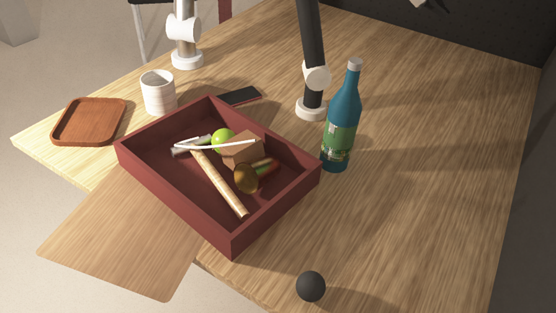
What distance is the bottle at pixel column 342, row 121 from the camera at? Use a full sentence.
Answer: From the lens, the bottle at pixel column 342, row 121 is about 86.2 cm away.
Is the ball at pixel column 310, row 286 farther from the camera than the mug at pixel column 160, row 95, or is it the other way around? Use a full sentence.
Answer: Comparing the mug at pixel column 160, row 95 and the ball at pixel column 310, row 286, the more distant object is the mug.
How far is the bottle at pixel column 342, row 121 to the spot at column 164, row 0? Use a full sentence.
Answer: The direct distance between the bottle at pixel column 342, row 121 and the spot at column 164, row 0 works out to 197.4 cm.
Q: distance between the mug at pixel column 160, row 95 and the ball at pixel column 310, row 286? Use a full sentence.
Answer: The ball at pixel column 310, row 286 lies at a distance from the mug at pixel column 160, row 95 of about 66.6 cm.
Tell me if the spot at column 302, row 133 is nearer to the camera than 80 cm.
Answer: no
